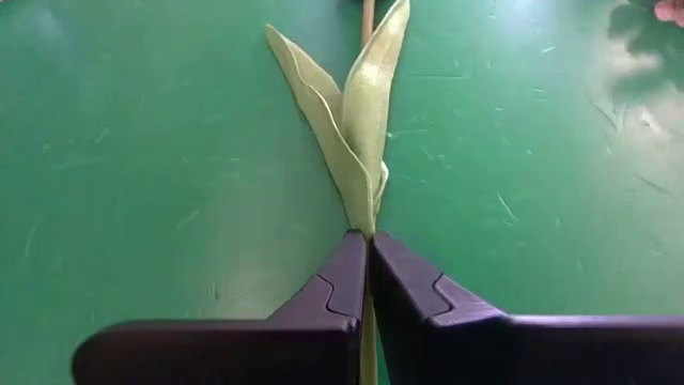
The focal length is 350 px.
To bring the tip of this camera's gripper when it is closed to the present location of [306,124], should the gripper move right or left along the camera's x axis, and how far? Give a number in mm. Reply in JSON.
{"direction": "left", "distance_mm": 24}

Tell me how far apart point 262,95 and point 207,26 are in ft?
0.165

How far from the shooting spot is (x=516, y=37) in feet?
0.527

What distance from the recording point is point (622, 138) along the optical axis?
0.454 feet

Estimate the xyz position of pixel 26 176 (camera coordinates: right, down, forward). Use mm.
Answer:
(-118, -5, 129)

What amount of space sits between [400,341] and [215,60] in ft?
0.450

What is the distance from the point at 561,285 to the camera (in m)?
0.114

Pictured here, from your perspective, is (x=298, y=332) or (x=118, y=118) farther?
(x=118, y=118)

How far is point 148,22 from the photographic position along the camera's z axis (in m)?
0.162

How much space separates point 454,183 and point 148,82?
0.133m

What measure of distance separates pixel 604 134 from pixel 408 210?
8.9 centimetres

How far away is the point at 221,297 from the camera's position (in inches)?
4.40

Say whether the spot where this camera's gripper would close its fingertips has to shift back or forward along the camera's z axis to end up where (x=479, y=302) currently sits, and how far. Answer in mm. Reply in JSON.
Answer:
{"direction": "back", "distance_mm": 45}

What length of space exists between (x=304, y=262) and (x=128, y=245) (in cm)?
6.1

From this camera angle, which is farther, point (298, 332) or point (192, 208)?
point (192, 208)

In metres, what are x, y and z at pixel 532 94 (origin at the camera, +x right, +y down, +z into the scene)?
(0.082, -0.041, 0.147)

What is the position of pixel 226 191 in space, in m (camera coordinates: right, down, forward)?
(-0.042, 0.001, 0.127)

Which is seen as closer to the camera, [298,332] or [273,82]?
[298,332]

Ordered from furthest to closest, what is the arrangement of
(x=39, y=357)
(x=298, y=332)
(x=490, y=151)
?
(x=490, y=151) → (x=39, y=357) → (x=298, y=332)

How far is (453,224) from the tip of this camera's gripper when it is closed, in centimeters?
3.3

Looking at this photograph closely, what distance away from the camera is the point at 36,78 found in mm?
148

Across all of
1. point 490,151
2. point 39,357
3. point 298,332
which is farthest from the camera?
point 490,151

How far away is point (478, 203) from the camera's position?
12.6cm

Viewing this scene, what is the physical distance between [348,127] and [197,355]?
10.2 cm

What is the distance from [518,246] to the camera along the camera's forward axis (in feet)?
0.393

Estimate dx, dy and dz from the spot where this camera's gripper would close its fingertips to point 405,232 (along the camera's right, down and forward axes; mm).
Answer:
(12, -4, 12)

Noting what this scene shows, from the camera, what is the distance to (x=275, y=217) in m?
0.123
